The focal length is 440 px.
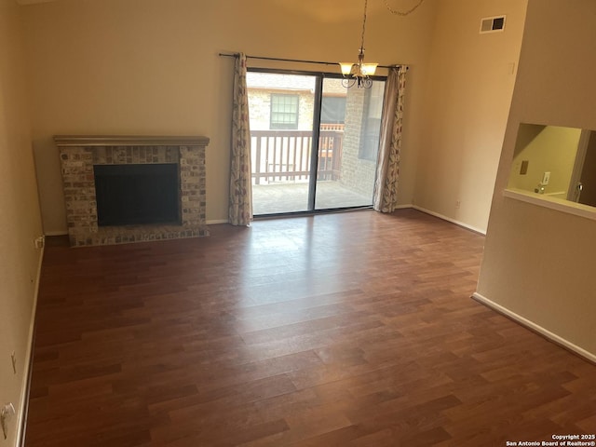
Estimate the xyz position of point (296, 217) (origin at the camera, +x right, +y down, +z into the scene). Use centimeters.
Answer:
(-2, -9, 639)

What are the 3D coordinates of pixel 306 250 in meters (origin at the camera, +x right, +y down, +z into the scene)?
(0.10, 0.31, 5.12)

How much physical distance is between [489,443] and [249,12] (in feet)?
16.5

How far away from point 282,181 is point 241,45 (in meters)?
2.37

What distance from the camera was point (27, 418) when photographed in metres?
2.36

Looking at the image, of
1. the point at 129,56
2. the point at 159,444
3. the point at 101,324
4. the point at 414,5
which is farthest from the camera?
the point at 414,5

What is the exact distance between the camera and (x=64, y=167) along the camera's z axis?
4691mm

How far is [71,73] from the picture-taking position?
15.6 ft

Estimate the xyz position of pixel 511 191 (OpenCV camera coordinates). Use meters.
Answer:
(1.78, -0.27, 3.70)

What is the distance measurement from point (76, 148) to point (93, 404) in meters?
3.09

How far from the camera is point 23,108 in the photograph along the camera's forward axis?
419cm

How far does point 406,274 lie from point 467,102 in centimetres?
296

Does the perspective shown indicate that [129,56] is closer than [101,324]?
No

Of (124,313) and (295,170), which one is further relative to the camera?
(295,170)

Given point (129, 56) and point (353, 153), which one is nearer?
point (129, 56)

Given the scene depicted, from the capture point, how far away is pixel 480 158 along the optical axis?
6.06 meters

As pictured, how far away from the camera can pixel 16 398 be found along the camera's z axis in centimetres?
225

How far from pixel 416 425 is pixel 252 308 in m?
1.66

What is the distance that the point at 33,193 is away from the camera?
4305 millimetres

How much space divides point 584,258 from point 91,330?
364 centimetres

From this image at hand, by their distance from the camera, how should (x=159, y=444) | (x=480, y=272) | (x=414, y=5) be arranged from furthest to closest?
1. (x=414, y=5)
2. (x=480, y=272)
3. (x=159, y=444)

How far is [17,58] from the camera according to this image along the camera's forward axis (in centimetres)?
400

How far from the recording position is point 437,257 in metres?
5.12
